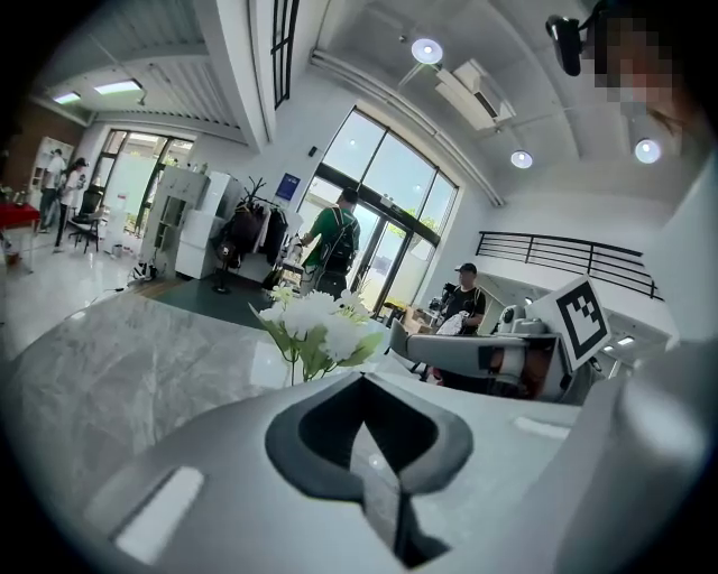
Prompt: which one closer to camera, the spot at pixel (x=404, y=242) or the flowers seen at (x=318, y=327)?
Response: That would be the flowers seen at (x=318, y=327).

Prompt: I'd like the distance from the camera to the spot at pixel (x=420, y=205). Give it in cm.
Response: 393.6 centimeters or so.

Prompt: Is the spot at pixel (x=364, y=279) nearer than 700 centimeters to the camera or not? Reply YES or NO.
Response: YES

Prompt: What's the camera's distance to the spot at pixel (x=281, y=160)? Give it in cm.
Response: Its depth is about 247.6 centimeters.

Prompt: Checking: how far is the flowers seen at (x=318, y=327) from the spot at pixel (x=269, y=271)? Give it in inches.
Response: My estimate is 121.8 inches.

